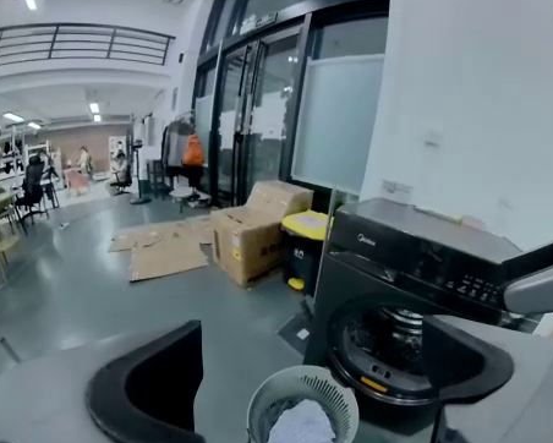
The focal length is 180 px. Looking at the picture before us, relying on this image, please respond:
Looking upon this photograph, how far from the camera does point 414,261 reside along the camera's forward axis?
1.063 ft

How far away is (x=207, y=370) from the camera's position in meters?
0.743

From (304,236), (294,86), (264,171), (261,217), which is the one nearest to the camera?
(304,236)

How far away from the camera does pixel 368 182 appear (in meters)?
1.126

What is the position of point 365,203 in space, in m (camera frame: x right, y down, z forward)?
(0.286, -0.061, 0.556)

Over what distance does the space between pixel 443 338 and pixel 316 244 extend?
1.077m

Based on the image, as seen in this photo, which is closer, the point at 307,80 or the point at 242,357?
the point at 242,357

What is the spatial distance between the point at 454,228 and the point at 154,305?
1.617 meters

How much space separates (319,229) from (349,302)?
68.1 centimetres

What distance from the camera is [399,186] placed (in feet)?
2.184

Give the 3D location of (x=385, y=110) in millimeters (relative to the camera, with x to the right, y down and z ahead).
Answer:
(653, -710, 936)

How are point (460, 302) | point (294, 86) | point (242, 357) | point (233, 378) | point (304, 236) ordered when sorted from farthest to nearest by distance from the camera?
point (294, 86)
point (304, 236)
point (242, 357)
point (233, 378)
point (460, 302)

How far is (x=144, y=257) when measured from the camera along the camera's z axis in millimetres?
1588

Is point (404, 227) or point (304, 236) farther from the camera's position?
point (304, 236)

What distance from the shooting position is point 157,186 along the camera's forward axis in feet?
12.198

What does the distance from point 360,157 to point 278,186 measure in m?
0.751

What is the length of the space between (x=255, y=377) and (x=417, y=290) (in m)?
0.835

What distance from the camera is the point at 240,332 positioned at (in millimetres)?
984

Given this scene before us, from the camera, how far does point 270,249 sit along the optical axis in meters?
1.411

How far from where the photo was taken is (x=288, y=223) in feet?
4.072

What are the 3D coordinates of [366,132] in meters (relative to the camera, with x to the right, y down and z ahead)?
(0.720, -0.753, 1.343)

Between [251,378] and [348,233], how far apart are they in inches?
32.60
